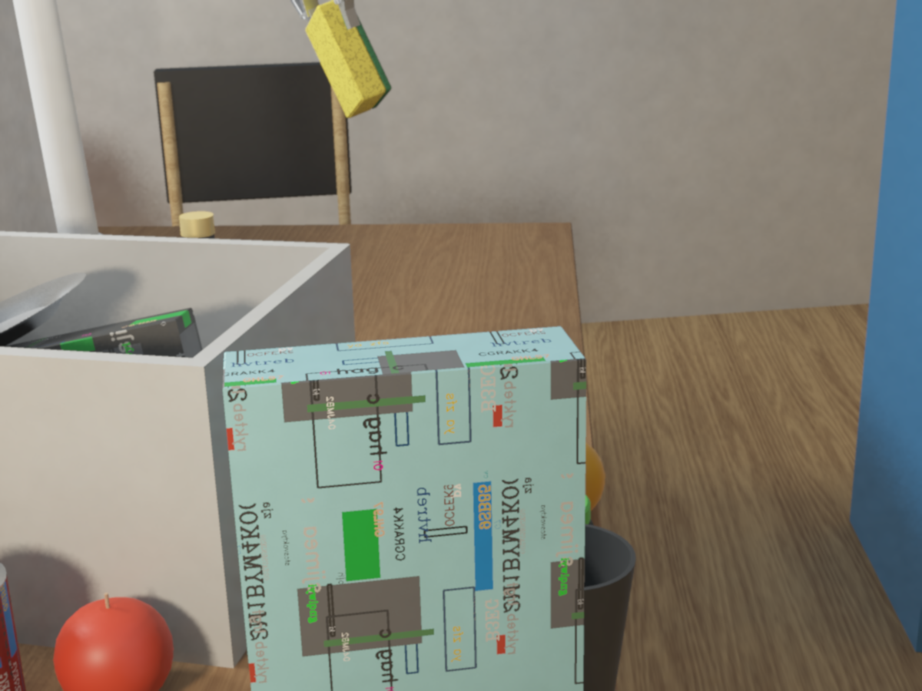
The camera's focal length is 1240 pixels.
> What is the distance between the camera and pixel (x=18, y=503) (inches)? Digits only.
33.0
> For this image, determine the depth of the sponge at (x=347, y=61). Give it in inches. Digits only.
46.2
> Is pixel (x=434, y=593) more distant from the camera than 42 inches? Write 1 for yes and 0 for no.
0
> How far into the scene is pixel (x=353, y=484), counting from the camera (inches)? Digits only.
24.3
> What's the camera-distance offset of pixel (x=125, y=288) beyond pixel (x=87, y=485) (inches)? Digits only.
10.7
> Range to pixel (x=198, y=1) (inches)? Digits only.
126.5
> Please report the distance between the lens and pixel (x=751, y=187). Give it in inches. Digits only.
141.6
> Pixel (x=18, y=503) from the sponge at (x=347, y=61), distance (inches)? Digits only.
21.3
